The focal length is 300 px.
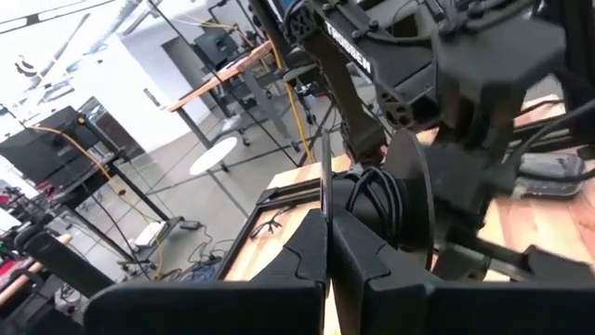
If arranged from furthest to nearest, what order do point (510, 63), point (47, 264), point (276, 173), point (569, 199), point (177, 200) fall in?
point (177, 200), point (276, 173), point (47, 264), point (569, 199), point (510, 63)

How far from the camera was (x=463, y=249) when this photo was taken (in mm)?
209

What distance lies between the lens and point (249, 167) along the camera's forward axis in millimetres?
3399

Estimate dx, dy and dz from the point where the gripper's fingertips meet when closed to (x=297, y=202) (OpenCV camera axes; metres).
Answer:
(-0.018, 0.066, 0.698)

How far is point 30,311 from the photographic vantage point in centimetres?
193.9

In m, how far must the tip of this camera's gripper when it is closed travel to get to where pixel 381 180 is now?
0.040

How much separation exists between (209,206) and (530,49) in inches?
123.65

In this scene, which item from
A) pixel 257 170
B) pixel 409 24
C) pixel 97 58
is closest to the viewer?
pixel 409 24

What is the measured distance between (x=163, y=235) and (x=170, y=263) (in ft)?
1.082

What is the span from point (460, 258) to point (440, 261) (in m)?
0.013

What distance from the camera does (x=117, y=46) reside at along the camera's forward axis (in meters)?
4.817

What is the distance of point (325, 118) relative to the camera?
3.201 metres

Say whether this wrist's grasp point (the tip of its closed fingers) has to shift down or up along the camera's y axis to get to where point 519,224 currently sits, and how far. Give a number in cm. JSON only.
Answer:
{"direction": "down", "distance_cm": 6.1}

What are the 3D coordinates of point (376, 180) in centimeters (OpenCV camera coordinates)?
(3.5, 0.4, 13.6)

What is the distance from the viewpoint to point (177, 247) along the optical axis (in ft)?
9.035

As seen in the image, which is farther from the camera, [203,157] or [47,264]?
[203,157]

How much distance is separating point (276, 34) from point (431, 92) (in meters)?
0.836

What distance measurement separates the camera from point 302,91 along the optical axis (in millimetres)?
1087

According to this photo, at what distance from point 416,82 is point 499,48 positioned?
0.100 m

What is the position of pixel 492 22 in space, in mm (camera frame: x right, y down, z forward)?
(129, -99, 199)

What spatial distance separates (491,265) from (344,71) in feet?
1.303

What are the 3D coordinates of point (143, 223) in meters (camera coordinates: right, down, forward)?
(-1.692, 0.577, 3.241)

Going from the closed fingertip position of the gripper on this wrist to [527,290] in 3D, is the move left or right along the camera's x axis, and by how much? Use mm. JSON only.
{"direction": "right", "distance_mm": 17}

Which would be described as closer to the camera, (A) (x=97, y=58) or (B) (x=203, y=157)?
(B) (x=203, y=157)

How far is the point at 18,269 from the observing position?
1.860 metres

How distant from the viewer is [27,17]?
289.4 cm
